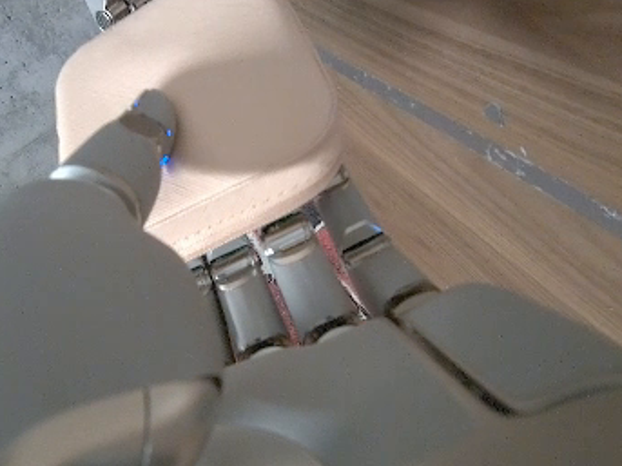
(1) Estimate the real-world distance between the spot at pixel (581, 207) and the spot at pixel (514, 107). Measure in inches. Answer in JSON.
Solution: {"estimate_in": 2.9}
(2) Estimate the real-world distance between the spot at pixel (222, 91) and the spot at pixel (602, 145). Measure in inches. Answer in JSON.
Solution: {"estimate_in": 9.3}
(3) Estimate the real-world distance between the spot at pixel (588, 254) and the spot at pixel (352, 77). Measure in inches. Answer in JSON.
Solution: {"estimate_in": 9.9}
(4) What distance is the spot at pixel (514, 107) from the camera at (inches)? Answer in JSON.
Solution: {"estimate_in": 12.4}
